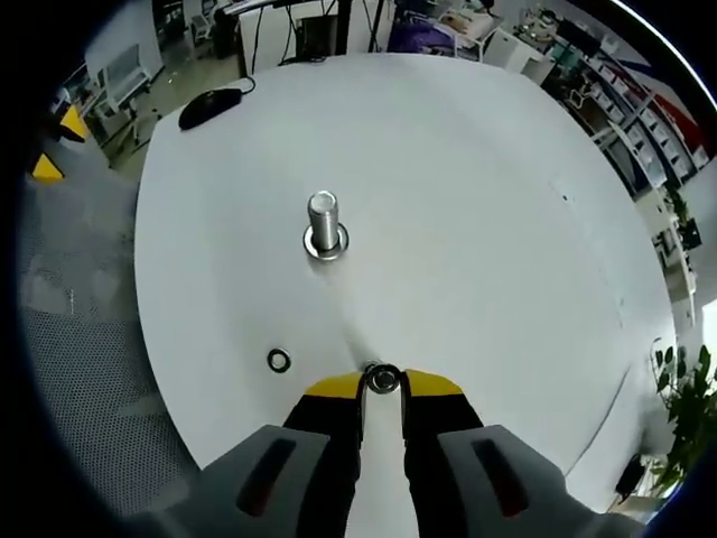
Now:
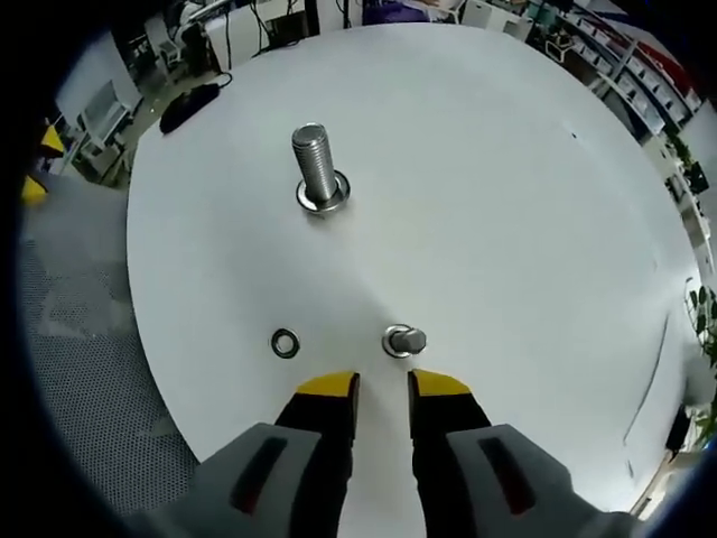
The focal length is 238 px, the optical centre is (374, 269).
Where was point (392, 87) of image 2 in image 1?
[404, 134]
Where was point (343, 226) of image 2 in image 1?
[340, 273]
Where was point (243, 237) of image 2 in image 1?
[252, 264]
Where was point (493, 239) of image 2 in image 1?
[463, 300]
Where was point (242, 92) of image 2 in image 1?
[263, 105]
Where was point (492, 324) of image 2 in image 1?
[448, 369]
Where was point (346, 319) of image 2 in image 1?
[332, 351]
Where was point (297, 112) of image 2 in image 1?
[313, 145]
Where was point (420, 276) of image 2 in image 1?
[396, 324]
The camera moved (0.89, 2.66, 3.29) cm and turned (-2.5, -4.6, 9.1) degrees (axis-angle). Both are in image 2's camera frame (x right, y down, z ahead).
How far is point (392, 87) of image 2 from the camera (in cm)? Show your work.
In image 1: (404, 134)
Lens distortion: too large to triangulate
Depth ≈ 21.6 cm
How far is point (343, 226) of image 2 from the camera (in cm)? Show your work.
In image 1: (340, 273)
Lens distortion: small
Without the rotation = (340, 273) rotated by (2.5, 4.6, -9.1) degrees = (359, 266)
Disparity in y = 266 − 226 = 40 px
Pixels from centre = 266 − 269 = -3 px
Depth = (focal length × move down − pixels from centre × move ahead) ÷ disparity = (238 × 2.66 − (-3) × 3.29) ÷ 40 = (633.08 − (-9.87)) ÷ 40 = 642.95 ÷ 40 = 16.1 cm
